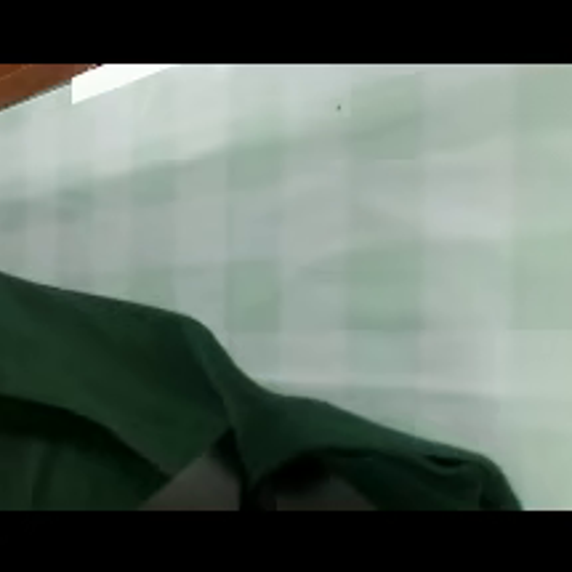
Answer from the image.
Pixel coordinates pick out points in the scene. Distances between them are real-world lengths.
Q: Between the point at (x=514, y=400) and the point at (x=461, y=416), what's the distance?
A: 24 millimeters
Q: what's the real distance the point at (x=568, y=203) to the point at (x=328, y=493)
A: 176 millimeters
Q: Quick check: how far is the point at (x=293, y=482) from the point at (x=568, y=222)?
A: 172 millimeters
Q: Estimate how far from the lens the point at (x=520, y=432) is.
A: 259 millimeters
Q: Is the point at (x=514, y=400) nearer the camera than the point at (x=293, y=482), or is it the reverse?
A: The point at (x=293, y=482)
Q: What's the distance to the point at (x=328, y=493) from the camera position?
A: 137 millimeters
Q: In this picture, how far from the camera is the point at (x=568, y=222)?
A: 254 millimeters
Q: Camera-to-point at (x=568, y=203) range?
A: 255 millimeters
